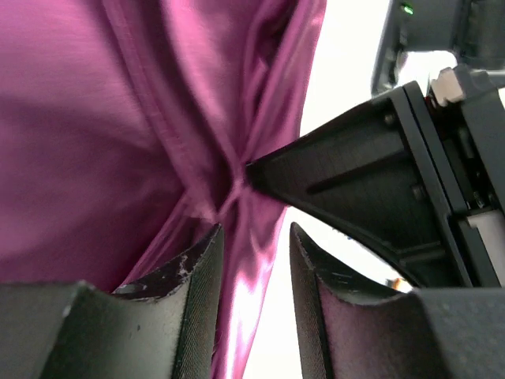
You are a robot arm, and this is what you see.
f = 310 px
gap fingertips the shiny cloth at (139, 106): 74 mm.
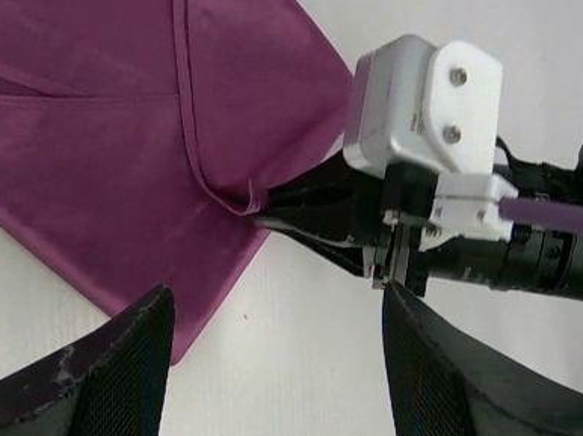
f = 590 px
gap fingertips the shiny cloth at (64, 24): 259 mm.
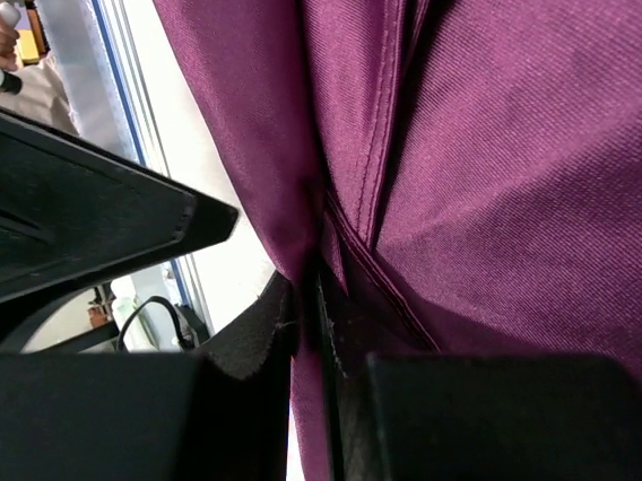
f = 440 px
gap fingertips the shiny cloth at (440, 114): 79 mm.
